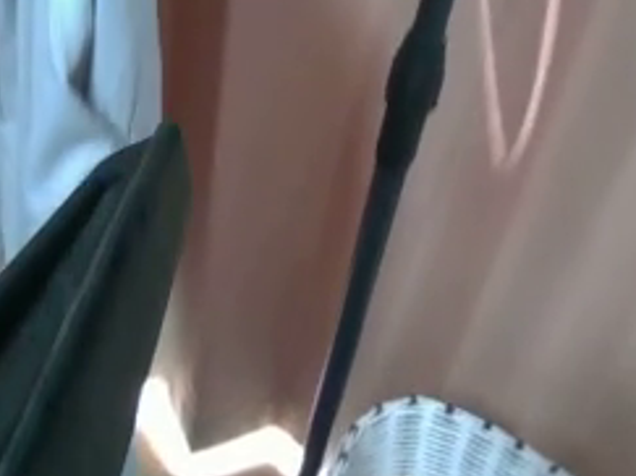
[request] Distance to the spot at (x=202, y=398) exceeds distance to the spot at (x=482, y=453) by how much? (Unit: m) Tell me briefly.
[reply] About 0.424 m.
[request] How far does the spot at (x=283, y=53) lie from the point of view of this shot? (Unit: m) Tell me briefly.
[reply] About 0.768 m from the camera.
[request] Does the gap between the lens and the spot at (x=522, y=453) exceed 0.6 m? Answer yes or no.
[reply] Yes
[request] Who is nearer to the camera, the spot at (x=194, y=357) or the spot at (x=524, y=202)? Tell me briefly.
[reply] The spot at (x=524, y=202), I think.
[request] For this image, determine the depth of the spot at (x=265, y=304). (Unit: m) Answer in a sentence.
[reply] I'd say 1.033 m.
